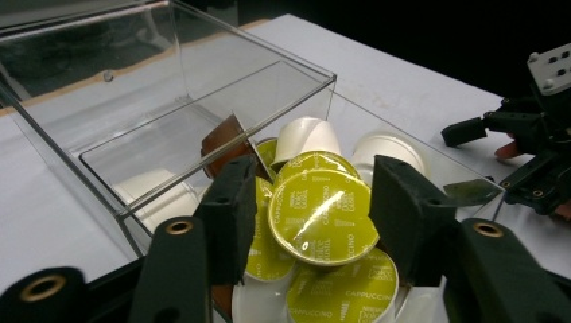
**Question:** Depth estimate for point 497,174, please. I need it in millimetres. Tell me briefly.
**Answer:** The distance between the lens and point 497,174 is 335 millimetres.

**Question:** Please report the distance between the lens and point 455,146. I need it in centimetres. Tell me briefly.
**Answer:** The distance between the lens and point 455,146 is 35.7 centimetres.

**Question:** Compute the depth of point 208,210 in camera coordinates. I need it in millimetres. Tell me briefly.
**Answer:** The distance from the camera to point 208,210 is 69 millimetres.

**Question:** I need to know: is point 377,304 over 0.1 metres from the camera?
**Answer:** Yes

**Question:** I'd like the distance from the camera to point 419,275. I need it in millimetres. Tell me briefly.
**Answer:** The estimated depth of point 419,275 from the camera is 74 millimetres.

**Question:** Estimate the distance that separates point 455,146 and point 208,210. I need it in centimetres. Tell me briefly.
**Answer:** Point 455,146 and point 208,210 are 37.0 centimetres apart.

